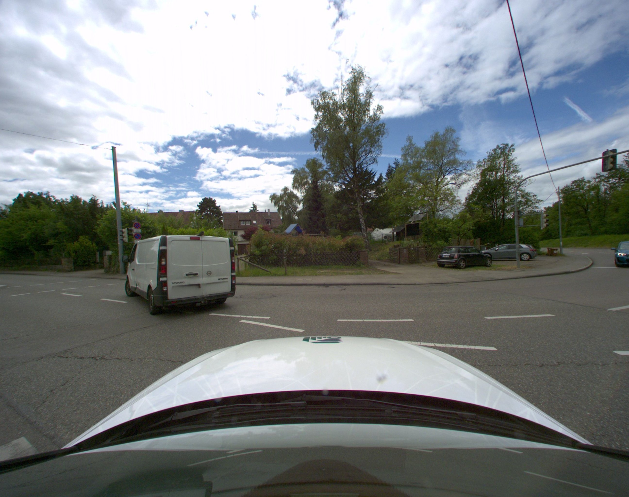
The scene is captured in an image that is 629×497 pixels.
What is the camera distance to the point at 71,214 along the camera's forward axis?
22.4 metres

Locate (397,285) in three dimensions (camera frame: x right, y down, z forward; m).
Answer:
(3.26, 1.58, 9.74)

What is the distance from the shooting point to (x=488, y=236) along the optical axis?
32290mm

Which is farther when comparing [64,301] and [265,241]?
[265,241]

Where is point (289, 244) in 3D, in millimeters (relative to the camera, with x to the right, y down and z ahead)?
(-1871, -155, 15210)

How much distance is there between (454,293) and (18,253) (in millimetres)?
43741

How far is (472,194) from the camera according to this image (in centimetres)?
3216

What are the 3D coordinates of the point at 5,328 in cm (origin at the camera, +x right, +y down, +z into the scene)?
(-675, 172, 508)

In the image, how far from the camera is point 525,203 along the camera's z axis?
97.5 ft

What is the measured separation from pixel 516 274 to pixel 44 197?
58.7 meters

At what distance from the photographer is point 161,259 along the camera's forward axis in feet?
16.8

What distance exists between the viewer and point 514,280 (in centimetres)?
1042

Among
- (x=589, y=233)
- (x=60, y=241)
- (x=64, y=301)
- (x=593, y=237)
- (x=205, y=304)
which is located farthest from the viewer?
(x=589, y=233)

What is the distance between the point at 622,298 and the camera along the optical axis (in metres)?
6.23

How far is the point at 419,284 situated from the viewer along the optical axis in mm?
9996

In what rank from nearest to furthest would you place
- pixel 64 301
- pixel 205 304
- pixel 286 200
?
1. pixel 205 304
2. pixel 64 301
3. pixel 286 200

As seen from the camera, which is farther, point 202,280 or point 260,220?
point 260,220

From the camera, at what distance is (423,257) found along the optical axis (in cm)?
1774

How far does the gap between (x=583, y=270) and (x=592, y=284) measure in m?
7.01

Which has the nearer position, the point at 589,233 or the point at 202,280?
the point at 202,280

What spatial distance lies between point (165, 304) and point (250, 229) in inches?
1953

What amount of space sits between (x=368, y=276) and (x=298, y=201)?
3202 cm

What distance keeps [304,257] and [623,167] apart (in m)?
89.6
